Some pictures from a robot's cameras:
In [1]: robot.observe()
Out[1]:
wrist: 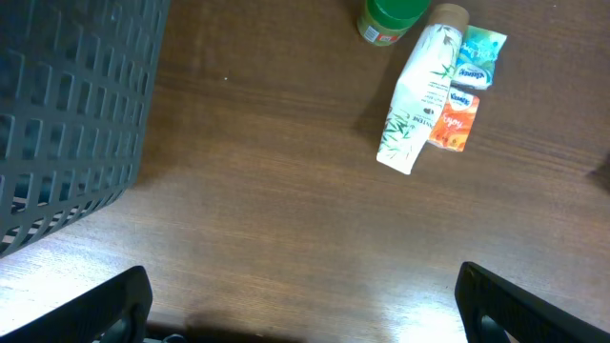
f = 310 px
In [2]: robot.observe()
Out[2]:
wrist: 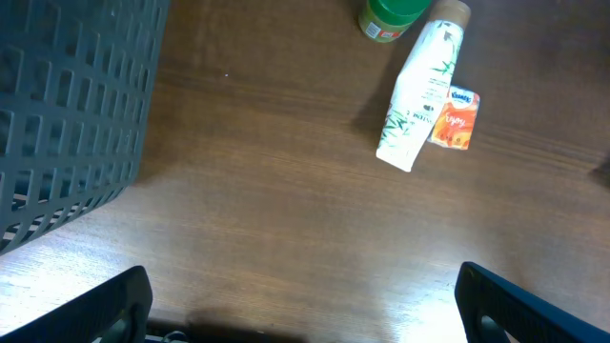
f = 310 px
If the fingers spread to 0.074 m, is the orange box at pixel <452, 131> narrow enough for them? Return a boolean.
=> True
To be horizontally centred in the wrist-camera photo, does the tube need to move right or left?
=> left
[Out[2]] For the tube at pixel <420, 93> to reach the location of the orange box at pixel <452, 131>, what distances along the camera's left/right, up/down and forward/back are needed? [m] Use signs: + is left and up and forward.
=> [-0.045, -0.047, +0.011]
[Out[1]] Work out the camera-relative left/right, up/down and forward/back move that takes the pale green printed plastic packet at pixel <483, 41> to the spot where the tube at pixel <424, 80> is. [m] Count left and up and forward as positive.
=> [+0.080, -0.053, -0.010]
